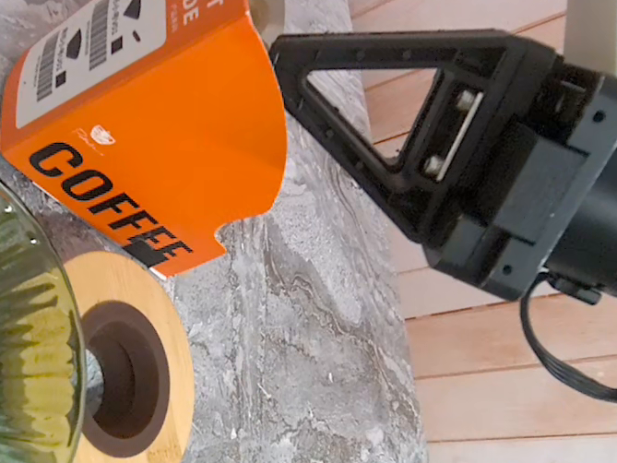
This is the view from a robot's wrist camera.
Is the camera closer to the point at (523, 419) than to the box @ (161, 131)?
no

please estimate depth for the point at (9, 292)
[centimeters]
15.4 centimeters

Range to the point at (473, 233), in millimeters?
208 millimeters

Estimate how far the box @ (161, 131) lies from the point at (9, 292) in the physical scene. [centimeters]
9.5 centimeters

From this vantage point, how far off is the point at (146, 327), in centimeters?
26.1 centimeters

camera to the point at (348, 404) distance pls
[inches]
19.5 inches

